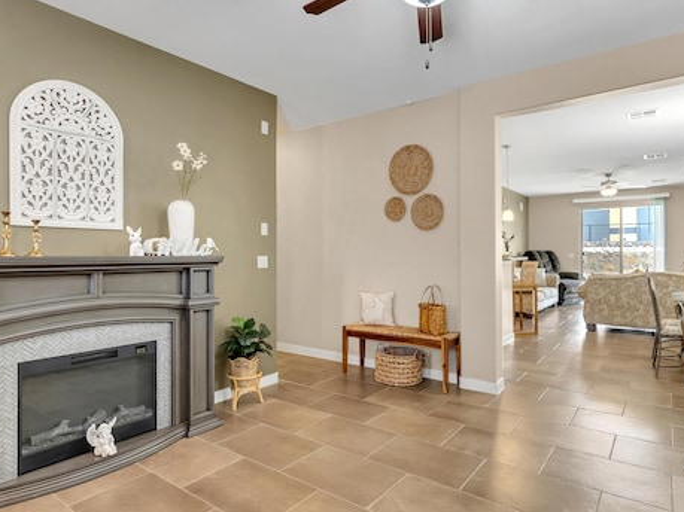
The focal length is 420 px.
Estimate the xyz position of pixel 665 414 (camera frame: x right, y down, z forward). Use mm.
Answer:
(2401, 1177, 2868)

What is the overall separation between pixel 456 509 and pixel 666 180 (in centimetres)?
948

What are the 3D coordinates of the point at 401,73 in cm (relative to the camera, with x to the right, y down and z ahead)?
(51, -152, 346)

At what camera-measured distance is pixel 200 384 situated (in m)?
3.02

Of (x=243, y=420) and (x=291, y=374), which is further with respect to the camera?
(x=291, y=374)

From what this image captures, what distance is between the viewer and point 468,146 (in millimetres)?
3648

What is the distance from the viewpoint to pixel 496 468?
2252 millimetres

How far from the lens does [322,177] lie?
4.83 m

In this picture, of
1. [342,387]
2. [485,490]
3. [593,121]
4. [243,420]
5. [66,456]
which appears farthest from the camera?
[593,121]

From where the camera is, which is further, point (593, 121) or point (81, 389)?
point (593, 121)

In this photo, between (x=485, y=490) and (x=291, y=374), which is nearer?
(x=485, y=490)

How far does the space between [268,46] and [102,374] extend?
247 cm

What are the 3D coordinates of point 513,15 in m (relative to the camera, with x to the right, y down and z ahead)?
(1.09, -1.51, 2.54)

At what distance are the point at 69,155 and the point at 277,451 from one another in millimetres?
2255

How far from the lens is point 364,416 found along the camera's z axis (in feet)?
10.2

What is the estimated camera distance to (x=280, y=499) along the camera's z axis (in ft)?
6.82

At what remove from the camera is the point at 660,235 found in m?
9.31

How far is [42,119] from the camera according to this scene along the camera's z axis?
271 cm

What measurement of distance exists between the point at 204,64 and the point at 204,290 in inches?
71.9

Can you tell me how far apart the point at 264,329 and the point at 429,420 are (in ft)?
5.09

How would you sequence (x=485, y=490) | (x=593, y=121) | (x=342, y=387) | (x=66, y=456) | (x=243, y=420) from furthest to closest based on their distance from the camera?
(x=593, y=121) > (x=342, y=387) > (x=243, y=420) > (x=66, y=456) > (x=485, y=490)

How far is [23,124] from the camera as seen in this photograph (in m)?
2.63

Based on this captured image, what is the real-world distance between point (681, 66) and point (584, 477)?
2657 mm
